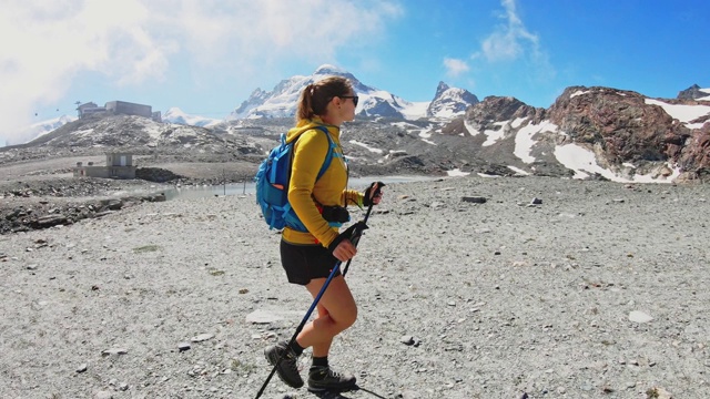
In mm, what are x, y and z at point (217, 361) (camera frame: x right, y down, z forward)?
(-1469, 1742, 5254)

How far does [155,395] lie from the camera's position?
464 cm

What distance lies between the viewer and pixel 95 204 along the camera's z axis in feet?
64.8

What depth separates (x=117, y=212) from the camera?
1858 cm

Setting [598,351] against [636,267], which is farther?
[636,267]

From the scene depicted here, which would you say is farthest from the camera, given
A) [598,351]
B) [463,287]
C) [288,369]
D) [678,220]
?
[678,220]

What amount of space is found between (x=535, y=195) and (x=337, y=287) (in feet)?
52.1

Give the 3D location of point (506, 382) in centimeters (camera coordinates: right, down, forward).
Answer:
(144, 175, 466)

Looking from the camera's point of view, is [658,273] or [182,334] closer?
[182,334]

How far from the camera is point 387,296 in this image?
7492 millimetres

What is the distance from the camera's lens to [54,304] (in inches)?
291

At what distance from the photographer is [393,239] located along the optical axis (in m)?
12.1

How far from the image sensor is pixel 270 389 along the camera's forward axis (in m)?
4.72

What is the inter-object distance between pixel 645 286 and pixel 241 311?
599 centimetres

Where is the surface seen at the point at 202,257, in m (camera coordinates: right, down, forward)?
(-3.31, 1.26, 10.62)

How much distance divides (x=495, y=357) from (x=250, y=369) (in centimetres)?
258

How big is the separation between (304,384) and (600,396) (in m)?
2.71

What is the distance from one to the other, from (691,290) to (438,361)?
14.5 ft

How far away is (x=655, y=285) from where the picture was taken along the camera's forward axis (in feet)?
24.3

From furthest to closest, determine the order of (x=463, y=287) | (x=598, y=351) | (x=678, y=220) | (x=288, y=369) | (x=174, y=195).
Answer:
(x=174, y=195) > (x=678, y=220) > (x=463, y=287) > (x=598, y=351) > (x=288, y=369)

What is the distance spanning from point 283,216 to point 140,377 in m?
2.56

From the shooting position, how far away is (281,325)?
6297 millimetres

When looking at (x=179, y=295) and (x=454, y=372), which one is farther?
(x=179, y=295)
